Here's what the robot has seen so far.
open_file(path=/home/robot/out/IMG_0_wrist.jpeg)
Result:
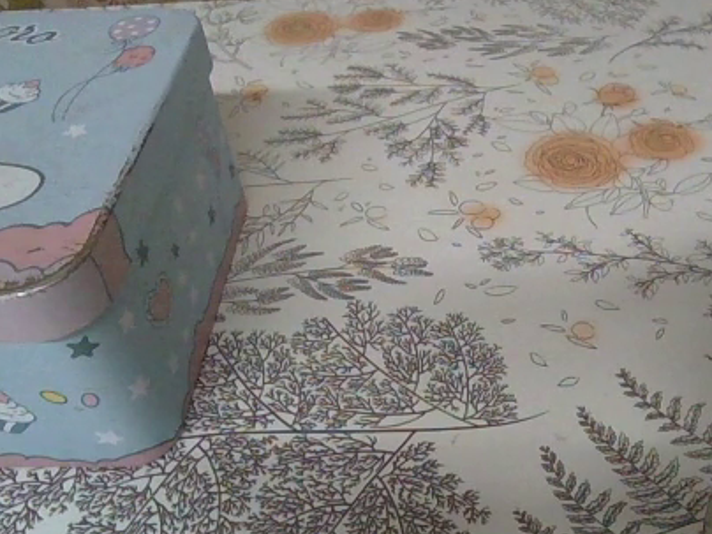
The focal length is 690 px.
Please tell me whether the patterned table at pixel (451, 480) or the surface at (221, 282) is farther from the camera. The surface at (221, 282).
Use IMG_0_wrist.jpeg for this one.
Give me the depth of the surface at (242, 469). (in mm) 197 millimetres.
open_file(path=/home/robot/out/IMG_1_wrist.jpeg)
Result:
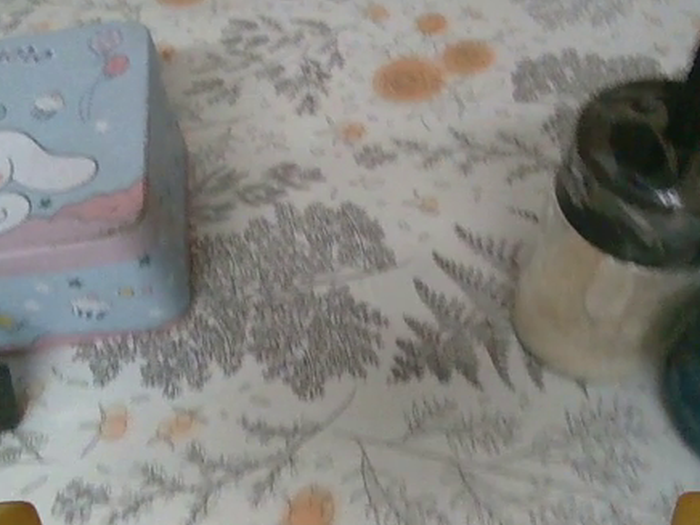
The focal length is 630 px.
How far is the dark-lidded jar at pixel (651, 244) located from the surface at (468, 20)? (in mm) 267 millimetres.
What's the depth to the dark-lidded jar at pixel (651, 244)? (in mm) 186 millimetres.
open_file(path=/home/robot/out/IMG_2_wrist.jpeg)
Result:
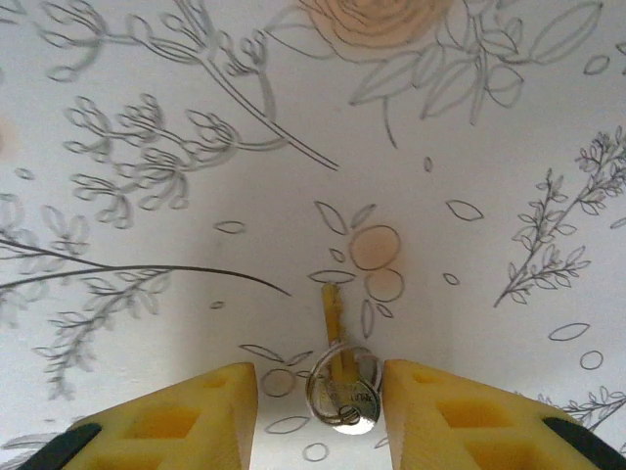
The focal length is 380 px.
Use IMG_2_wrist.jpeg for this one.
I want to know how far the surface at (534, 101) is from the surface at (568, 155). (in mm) 16 millimetres.
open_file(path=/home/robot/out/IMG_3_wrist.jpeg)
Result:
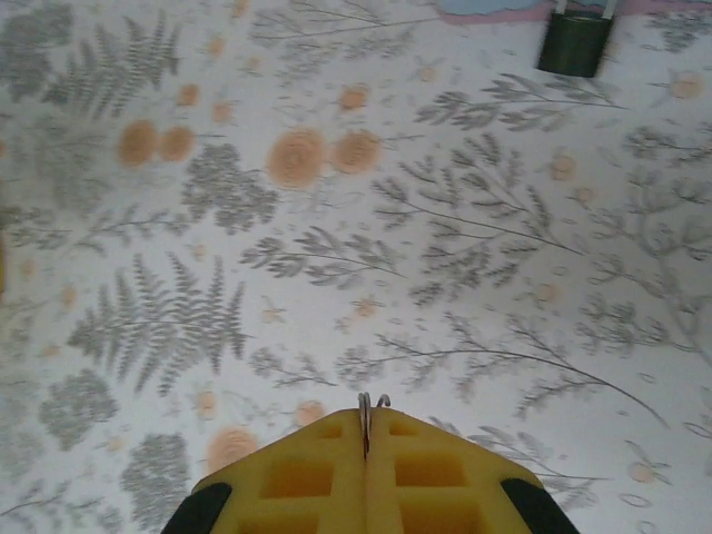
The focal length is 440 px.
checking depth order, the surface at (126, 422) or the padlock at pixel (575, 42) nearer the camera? The padlock at pixel (575, 42).
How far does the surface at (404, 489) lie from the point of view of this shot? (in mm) 61 millimetres.
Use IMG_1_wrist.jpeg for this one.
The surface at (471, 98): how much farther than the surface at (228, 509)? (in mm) 123 millimetres.
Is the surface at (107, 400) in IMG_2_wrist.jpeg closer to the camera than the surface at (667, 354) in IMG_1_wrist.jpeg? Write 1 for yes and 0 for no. 1
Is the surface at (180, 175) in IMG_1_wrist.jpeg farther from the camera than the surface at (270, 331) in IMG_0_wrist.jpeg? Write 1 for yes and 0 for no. 1
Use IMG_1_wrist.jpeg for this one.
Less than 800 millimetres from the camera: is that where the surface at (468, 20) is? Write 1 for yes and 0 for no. 1
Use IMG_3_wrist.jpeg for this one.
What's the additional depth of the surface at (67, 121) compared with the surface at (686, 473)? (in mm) 189 millimetres.
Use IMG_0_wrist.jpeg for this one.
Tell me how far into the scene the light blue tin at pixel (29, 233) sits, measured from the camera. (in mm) 163 millimetres.
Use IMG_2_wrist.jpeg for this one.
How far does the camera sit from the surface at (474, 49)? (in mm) 90 millimetres.
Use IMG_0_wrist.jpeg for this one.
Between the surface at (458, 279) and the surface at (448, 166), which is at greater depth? The surface at (448, 166).
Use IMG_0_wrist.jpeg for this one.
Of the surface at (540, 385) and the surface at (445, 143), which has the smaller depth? The surface at (540, 385).
